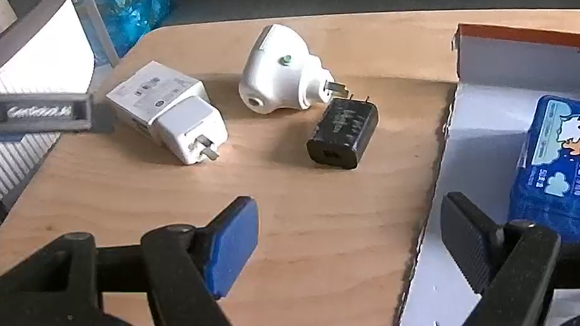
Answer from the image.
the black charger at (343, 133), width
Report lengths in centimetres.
I'd say 3.5 centimetres.
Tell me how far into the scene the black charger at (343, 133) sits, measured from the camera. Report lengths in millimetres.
The black charger at (343, 133) sits about 285 millimetres away.
